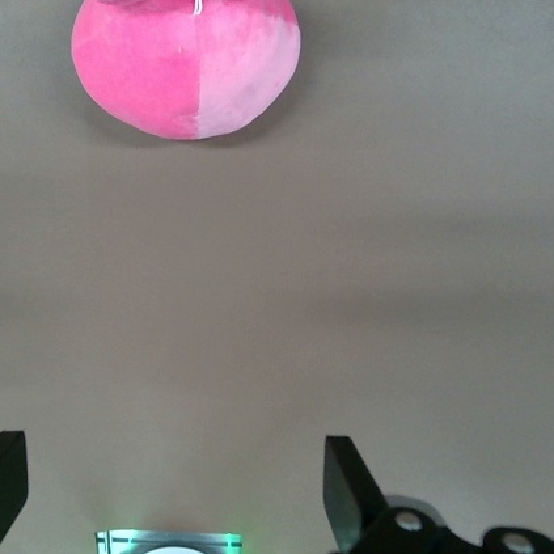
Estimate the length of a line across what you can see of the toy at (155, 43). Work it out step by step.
Real size ≈ 18.5 cm
Edge pixels: (71, 43), (299, 43)
Size in pixels = 299 - 71 = 228 px
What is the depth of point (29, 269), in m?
0.56
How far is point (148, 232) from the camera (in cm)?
54.8
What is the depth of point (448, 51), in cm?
48.5
